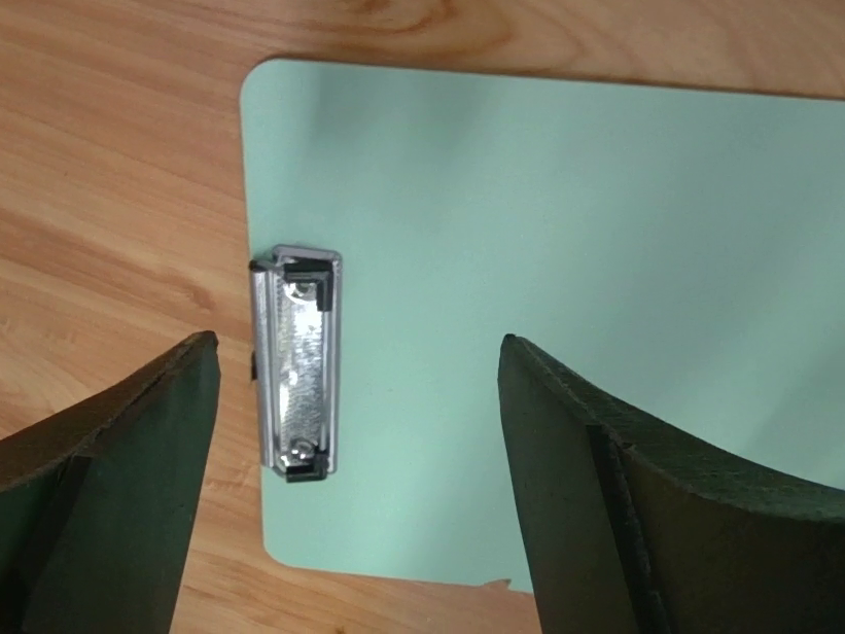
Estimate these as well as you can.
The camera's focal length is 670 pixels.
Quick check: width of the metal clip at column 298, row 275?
3.0 centimetres.
